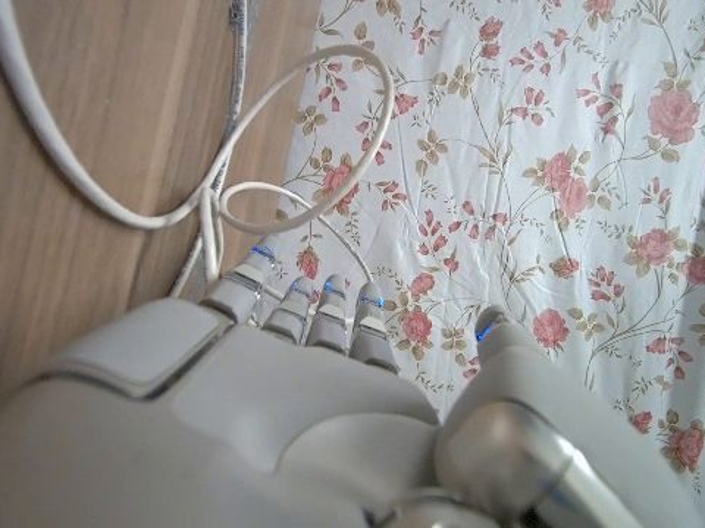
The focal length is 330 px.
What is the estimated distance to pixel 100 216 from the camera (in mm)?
123

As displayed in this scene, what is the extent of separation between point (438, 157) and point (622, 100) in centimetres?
31.9

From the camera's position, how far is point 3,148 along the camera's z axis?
0.083 meters

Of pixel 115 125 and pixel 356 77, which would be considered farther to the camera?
pixel 356 77

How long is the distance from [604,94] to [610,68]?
0.133ft

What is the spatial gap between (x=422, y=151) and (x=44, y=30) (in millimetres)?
498

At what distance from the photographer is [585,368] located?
0.564m

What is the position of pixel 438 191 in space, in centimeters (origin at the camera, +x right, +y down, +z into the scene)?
(13.8, -10.8, 53.7)

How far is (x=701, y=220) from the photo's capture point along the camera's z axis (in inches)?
23.32

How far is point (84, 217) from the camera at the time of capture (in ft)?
0.376

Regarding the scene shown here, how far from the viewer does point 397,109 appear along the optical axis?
1.736 feet

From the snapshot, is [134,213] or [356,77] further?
[356,77]

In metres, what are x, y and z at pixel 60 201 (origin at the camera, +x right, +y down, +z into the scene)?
(-0.094, -0.019, 0.103)

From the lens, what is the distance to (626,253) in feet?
1.842

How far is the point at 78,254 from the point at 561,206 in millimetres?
632

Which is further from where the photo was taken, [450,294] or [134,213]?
[450,294]

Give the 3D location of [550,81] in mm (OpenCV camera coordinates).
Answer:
(321, -274, 551)

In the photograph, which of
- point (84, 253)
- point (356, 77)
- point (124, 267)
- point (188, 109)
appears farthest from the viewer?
point (356, 77)

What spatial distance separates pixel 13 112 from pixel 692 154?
815 millimetres

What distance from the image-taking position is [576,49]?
0.554 metres

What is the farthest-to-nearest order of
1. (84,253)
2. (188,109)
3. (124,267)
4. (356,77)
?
1. (356,77)
2. (188,109)
3. (124,267)
4. (84,253)

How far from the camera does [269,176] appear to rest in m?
0.394

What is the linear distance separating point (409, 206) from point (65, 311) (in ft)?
1.551
